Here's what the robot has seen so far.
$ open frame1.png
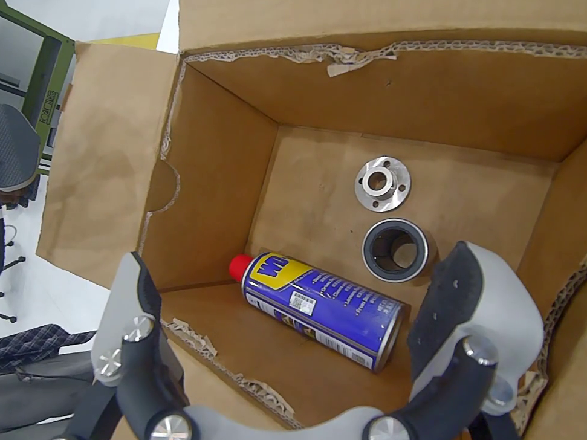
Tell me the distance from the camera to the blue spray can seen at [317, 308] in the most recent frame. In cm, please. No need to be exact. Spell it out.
twenty-six centimetres
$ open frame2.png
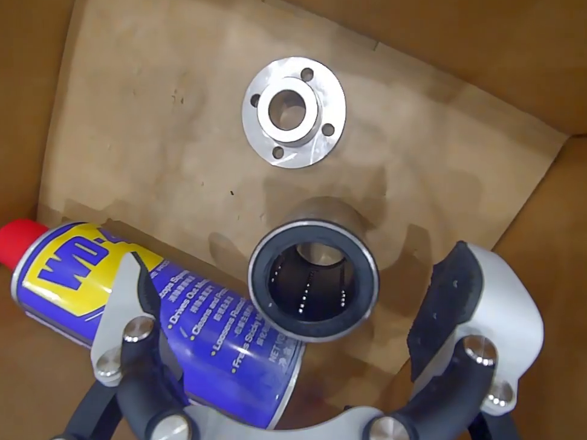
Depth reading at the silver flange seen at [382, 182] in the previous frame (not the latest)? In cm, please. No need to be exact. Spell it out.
thirty centimetres
